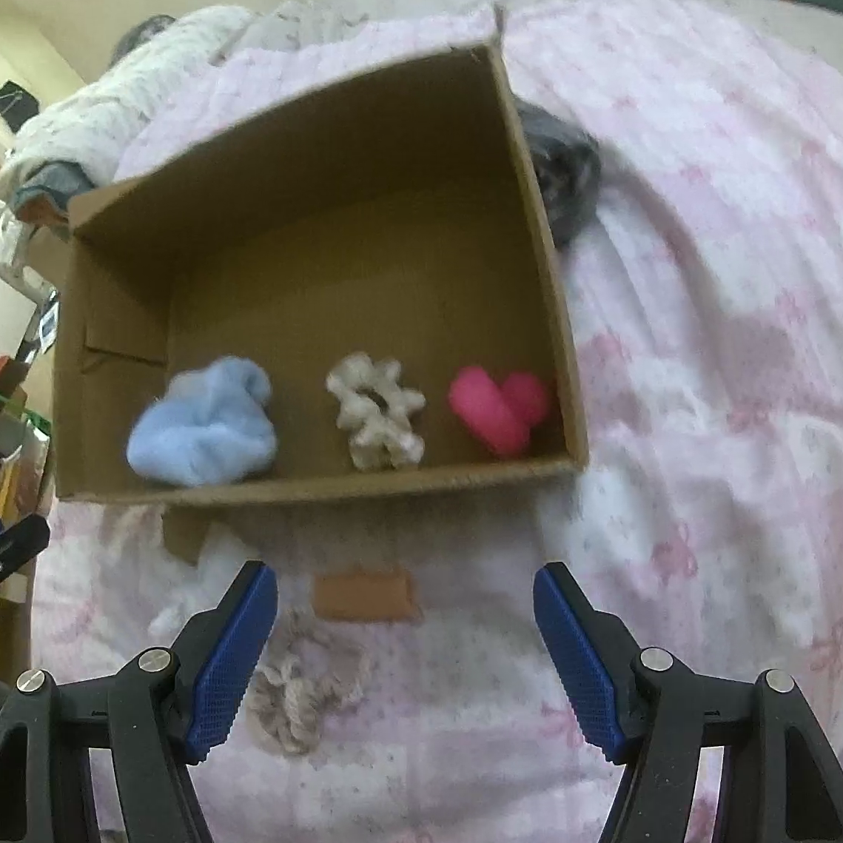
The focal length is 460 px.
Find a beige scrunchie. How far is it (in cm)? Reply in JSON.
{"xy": [375, 411], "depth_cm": 23.2}
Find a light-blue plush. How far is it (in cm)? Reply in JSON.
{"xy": [201, 433], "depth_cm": 22.0}
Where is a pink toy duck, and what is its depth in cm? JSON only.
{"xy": [501, 407], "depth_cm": 19.6}
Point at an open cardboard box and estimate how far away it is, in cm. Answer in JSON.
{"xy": [294, 185], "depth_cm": 23.5}
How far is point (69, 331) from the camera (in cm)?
22.7
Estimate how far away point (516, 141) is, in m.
0.136
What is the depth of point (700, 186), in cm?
22.7
